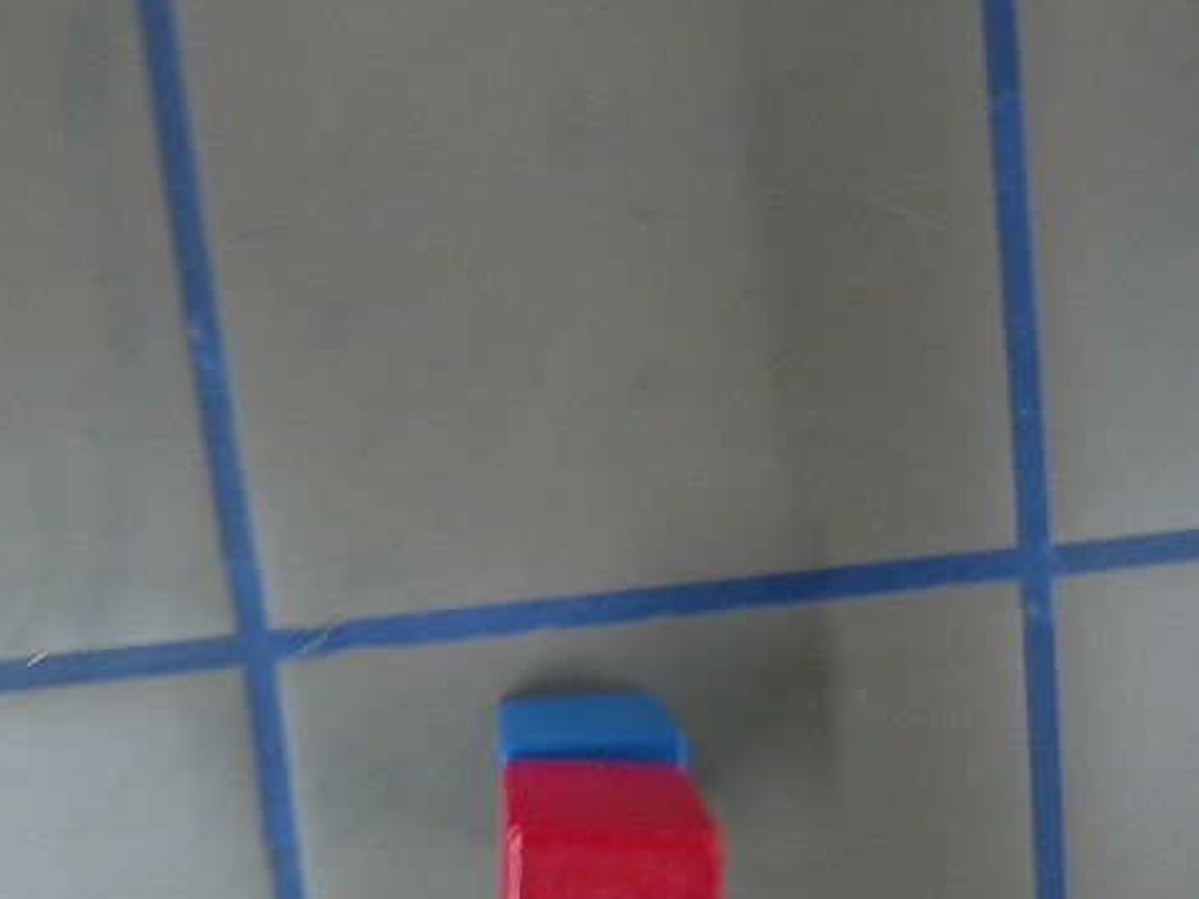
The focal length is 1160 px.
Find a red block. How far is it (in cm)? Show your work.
Location: (610, 842)
Endpoints: (500, 894), (718, 894)
Span in the image = 718 - 500 = 218 px
Real span ≈ 4.9 cm
Distance = focal length · real span / span in the image = 1160 · 4.9 / 218 = 26.1 cm
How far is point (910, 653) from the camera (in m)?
0.353
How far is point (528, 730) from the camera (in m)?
0.319
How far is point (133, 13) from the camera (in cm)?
32.1
